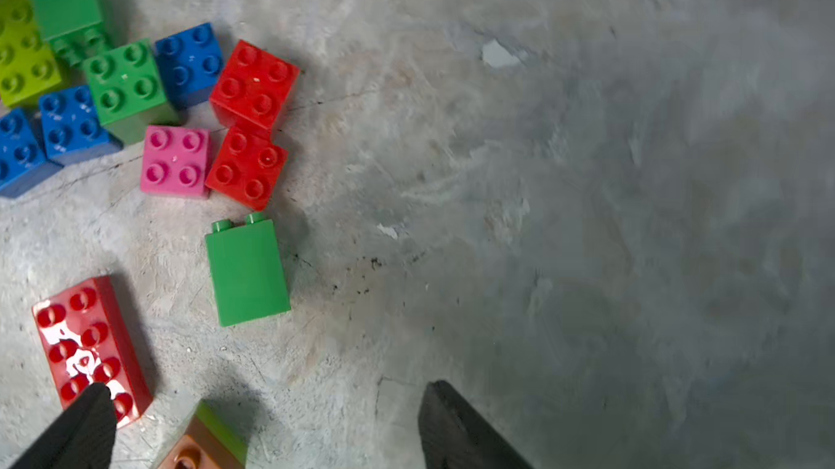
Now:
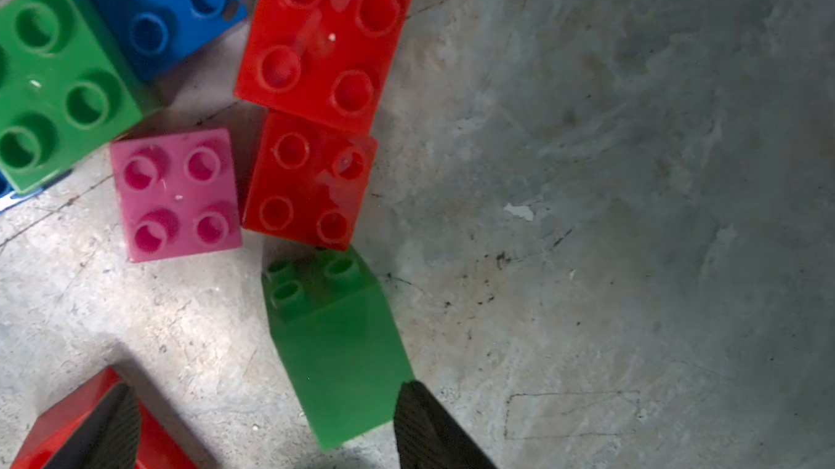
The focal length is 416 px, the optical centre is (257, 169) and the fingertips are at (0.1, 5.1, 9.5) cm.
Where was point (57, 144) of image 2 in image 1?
[124, 103]
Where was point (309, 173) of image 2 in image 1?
[245, 157]
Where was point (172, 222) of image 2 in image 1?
[167, 169]
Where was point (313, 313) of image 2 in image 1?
[233, 230]
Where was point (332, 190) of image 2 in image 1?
[256, 169]
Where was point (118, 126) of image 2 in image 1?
[153, 102]
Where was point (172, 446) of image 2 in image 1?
[130, 346]
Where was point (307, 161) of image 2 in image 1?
[244, 150]
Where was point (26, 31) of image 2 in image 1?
[127, 55]
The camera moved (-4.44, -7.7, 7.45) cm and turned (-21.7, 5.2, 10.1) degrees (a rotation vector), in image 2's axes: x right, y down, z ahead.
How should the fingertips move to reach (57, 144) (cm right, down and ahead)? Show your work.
In image 1: (124, 103)
Lens distortion: small
With the camera's turn undone = (124, 103) rotated by (21.7, -5.2, -10.1) degrees = (32, -49)
Disparity in y = -49 - 144 = -193 px
Pixels from centre = -49 - 169 = -218 px
Depth = (focal length * move down - pixels from centre * move ahead) / disparity = (416 * (-7.7) - (-218) * 7.45) / (-193) = (-3203.2 - (-1624.1)) / (-193) = -1579.1 / (-193) = 8.2 cm
Right of the camera = (x - centre x) * depth / focal length = (57 - 257) * 8.2 / 416 = -3.9 cm
Down from the camera = (y - centre y) * depth / focal length = (144 - 169) * 8.2 / 416 = -0.5 cm
From the fingertips = (right, down, depth) - fingertips = (-3.9, -0.5, 8.2) - (0.1, 5.1, 9.5) = (-4.0, -5.6, -1.3) cm
Between the fingers? no
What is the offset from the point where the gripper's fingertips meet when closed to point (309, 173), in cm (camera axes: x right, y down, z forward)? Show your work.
In image 1: (245, 157)
Lens distortion: small
With the camera's turn undone = (245, 157) rotated by (21.7, -5.2, -10.1) degrees = (187, -4)
Disparity in y = -4 - 173 = -177 px
Pixels from centre = -4 - 169 = -173 px
Depth = (focal length * move down - pixels from centre * move ahead) / disparity = (416 * (-7.7) - (-173) * 7.45) / (-177) = (-3203.2 - (-1288.85)) / (-177) = -1914.35 / (-177) = 10.8 cm
Right of the camera = (x - centre x) * depth / focal length = (309 - 257) * 10.8 / 416 = 1.4 cm
Down from the camera = (y - centre y) * depth / focal length = (173 - 169) * 10.8 / 416 = 0.1 cm
From the fingertips = (right, down, depth) - fingertips = (1.4, 0.1, 10.8) - (0.1, 5.1, 9.5) = (1.3, -5.0, 1.3) cm
Between the fingers? no
